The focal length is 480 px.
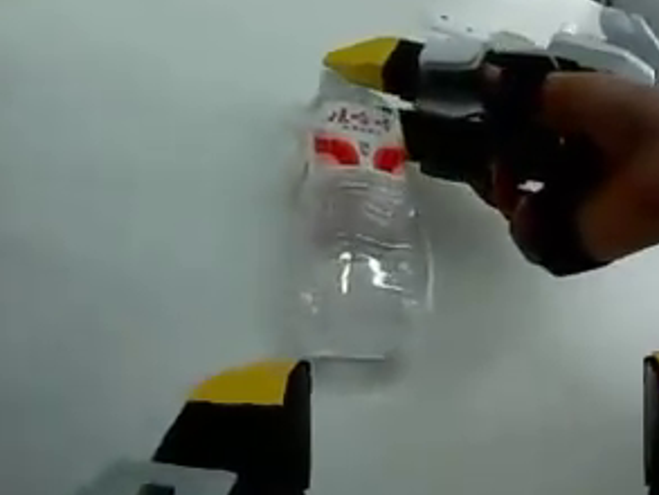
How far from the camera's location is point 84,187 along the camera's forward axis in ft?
0.697

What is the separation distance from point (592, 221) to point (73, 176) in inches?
9.66

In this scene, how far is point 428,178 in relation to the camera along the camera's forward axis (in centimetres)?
30.5

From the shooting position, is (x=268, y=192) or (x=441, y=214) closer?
(x=268, y=192)

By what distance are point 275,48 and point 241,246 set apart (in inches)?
7.09

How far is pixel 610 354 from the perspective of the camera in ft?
0.841

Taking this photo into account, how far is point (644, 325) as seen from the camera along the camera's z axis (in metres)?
0.282

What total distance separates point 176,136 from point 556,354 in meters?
0.246

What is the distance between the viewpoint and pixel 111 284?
192 millimetres

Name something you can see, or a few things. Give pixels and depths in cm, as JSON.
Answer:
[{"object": "tabletop", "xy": [82, 70], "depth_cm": 25.2}]

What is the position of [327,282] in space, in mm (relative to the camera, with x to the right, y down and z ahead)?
(-1, 14, 197)

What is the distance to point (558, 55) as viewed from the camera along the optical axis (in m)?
0.218

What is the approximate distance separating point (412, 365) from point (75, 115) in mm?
219

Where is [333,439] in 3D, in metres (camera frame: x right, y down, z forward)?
(-0.003, 0.079, 0.185)

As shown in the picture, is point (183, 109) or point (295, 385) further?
point (183, 109)

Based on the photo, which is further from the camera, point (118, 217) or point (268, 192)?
point (268, 192)

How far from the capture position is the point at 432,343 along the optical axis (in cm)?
22.9

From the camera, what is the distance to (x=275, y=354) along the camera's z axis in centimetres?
20.1
